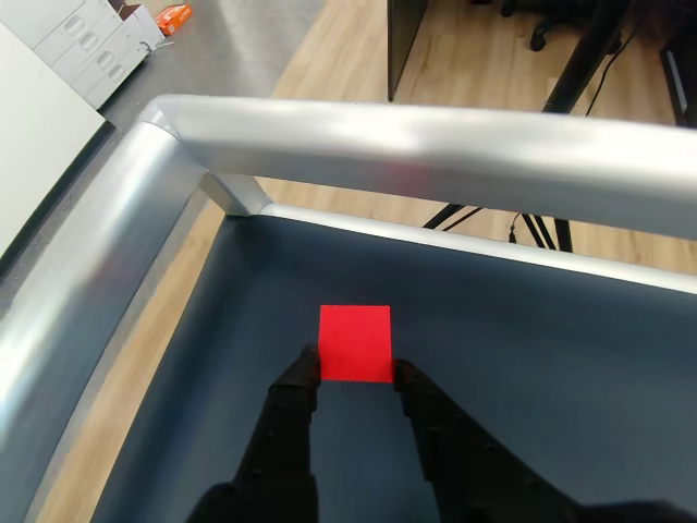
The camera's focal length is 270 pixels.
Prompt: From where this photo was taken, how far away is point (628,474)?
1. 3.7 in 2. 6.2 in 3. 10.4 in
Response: 2.

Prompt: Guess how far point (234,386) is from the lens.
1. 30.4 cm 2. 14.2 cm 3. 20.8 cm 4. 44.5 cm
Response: 3.

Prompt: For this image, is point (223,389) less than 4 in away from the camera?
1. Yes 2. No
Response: 2.

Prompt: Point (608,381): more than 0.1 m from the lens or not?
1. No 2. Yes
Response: 2.

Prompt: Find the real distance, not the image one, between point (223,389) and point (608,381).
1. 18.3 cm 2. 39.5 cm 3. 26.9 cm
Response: 3.

